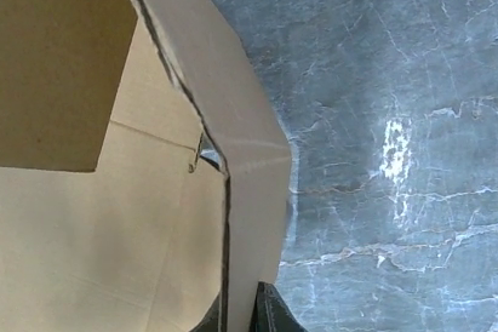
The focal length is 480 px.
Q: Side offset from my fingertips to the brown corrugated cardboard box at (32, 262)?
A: 12.9 cm left
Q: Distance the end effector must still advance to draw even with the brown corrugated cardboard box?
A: 8.7 cm
